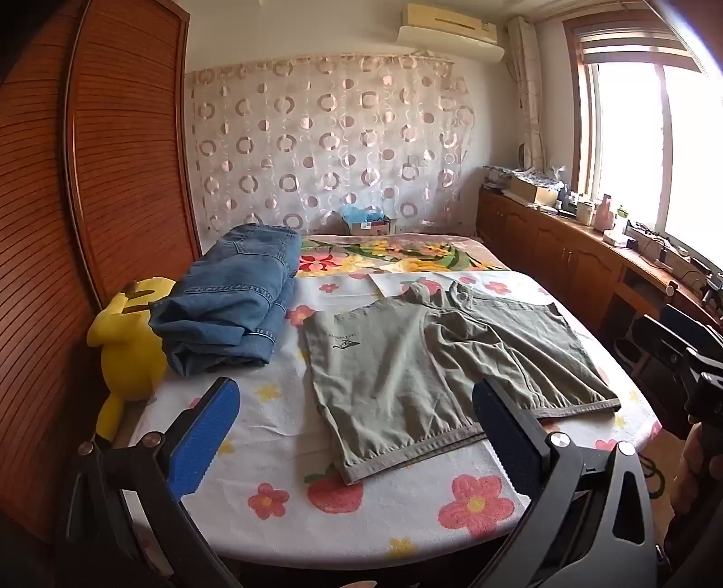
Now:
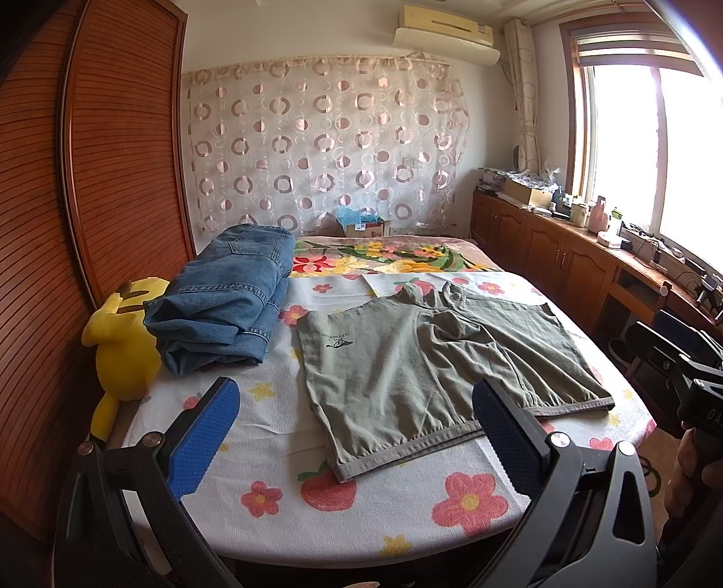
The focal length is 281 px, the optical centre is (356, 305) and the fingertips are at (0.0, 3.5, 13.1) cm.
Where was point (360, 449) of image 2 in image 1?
[367, 452]
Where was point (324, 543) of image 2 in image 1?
[330, 545]
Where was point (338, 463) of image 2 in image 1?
[345, 465]
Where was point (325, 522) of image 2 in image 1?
[331, 525]
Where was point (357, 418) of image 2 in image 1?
[364, 420]
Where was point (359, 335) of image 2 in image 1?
[366, 336]
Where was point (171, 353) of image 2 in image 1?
[176, 354]
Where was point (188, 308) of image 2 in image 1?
[194, 309]
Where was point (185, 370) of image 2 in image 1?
[191, 371]
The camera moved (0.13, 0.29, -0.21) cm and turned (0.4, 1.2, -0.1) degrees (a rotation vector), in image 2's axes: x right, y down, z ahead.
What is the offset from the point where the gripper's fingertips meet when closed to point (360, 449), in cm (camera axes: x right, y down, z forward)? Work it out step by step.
Match in image 1: (367, 452)
Lens distortion: too large to triangulate
Depth: about 22.0 cm
Right of the camera: about 0.3 cm
Down from the camera: about 12.4 cm
From the fingertips = (right, down, depth) - fingertips = (0.3, 12.4, 22.0) - (0.0, 3.5, 13.1) = (0.3, 8.9, 8.9) cm
Is that point where the fingertips would close? no
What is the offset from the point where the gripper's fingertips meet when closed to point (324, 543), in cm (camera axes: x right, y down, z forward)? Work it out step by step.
Match in image 1: (330, 545)
Lens distortion: too large to triangulate
Depth: about 15.3 cm
Right of the camera: about -2.4 cm
Down from the camera: about 17.8 cm
From the fingertips = (right, down, depth) - fingertips = (-2.4, 17.8, 15.3) - (0.0, 3.5, 13.1) = (-2.4, 14.3, 2.2) cm
Is that point where the fingertips would close? no
